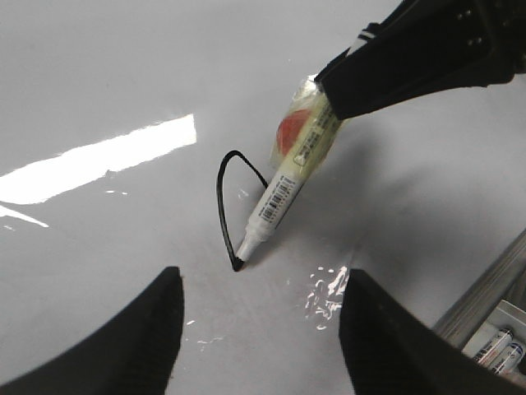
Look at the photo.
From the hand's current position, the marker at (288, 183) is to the right.
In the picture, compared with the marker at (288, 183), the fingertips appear lower.
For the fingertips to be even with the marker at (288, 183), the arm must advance 9.0 centimetres.
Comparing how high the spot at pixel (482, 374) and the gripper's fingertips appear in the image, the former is lower.
